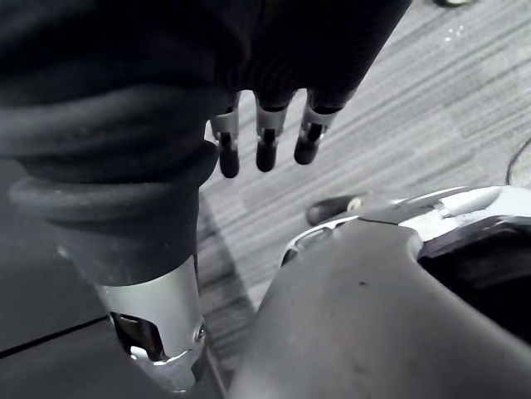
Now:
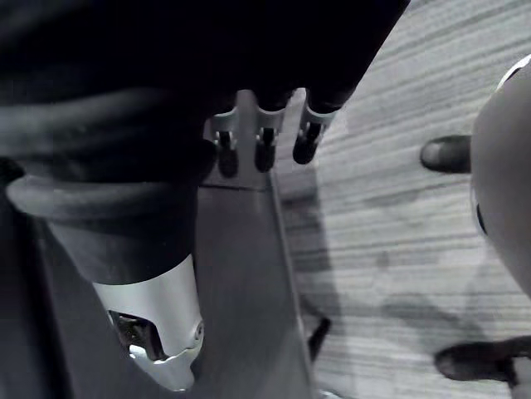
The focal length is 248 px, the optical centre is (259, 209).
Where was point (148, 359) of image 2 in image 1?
on the gripper
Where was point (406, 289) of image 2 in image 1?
hidden
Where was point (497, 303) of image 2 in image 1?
hidden
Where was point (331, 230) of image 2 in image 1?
[255, 303]
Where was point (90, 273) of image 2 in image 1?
on the gripper
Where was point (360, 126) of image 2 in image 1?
[255, 204]
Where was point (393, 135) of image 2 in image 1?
[282, 207]
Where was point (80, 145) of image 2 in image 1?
on the gripper
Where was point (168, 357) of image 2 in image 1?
on the gripper
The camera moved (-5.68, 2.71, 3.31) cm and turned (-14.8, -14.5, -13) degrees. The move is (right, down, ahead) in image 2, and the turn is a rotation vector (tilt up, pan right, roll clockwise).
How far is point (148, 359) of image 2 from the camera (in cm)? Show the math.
Same point in image 1: it moves with the camera, so can't triangulate
Estimated depth ≈ 7.8 cm
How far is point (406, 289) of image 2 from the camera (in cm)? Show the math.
Same point in image 1: hidden, so can't triangulate
Estimated depth ≈ 50.9 cm
